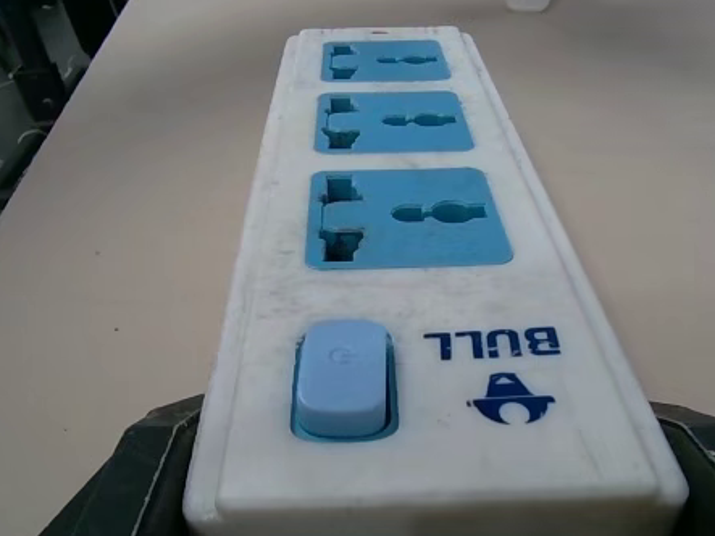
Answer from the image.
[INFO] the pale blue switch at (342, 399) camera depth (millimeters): 72
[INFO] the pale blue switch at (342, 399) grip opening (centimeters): 1.1
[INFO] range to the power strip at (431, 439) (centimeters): 7.2
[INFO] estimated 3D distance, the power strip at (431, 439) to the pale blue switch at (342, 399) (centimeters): 1.1
